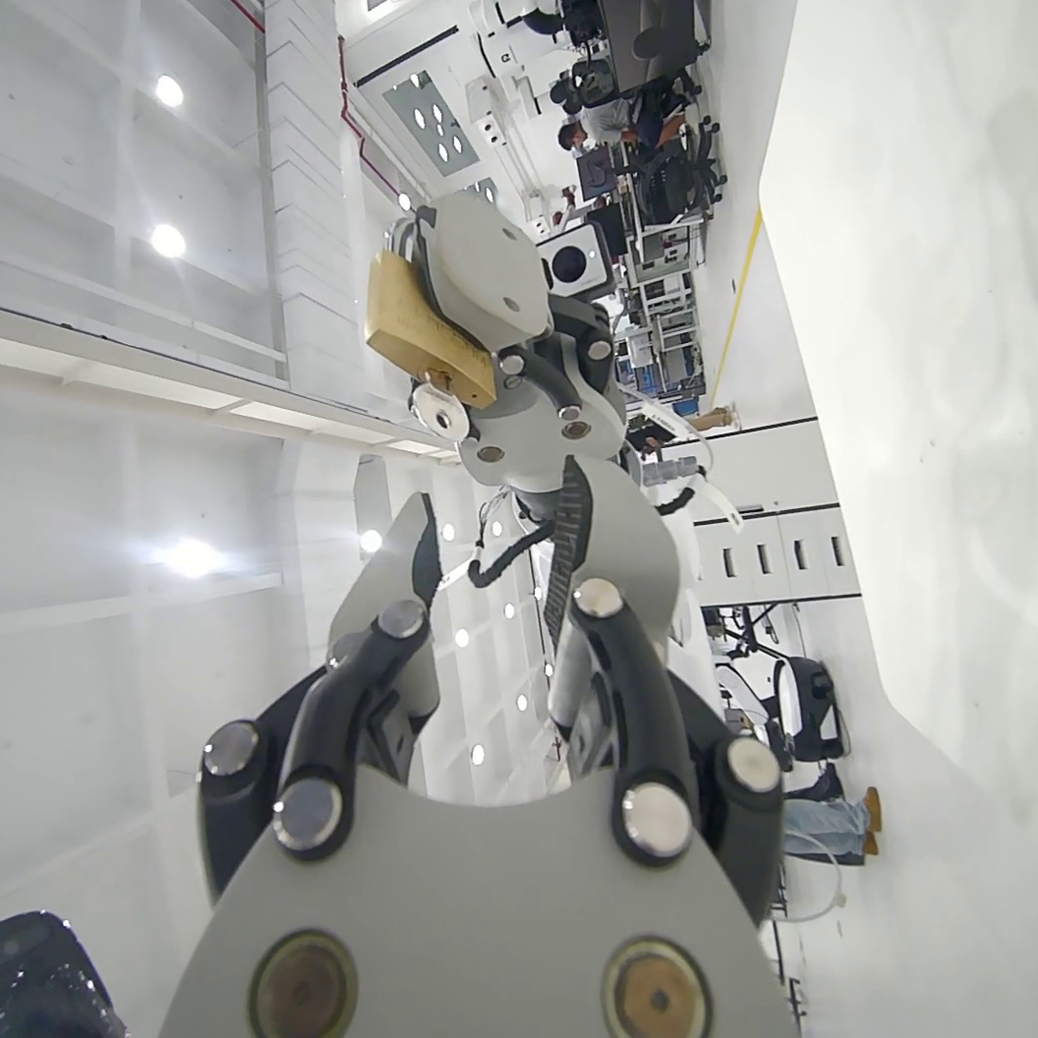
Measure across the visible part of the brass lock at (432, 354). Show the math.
Real size: about 6.9 cm
Edge pixels: (368, 280), (478, 406)
Size in pixels = sqrt((478 - 368)^2 + (406 - 280)^2) = 167 px
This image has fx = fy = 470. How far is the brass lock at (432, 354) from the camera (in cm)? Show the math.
Depth = focal length * real size / size in pixels = 470 * 6.9 / 167 = 19.4 cm
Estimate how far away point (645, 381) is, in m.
6.63
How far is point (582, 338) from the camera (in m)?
0.25
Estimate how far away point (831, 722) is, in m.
3.06
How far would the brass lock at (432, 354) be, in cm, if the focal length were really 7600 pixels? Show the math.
Depth = focal length * real size / size in pixels = 7600 * 6.9 / 167 = 314.0 cm
